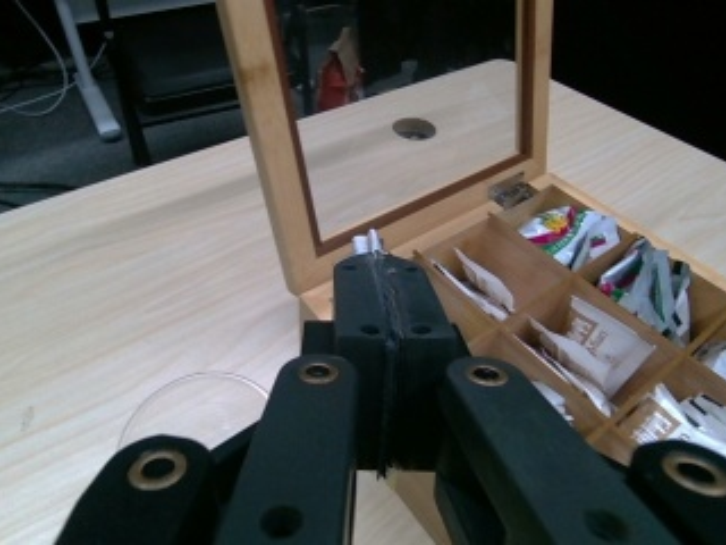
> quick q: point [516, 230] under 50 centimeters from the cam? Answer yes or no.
yes
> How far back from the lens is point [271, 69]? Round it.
0.23 meters
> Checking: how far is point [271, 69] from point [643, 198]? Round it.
0.42 meters
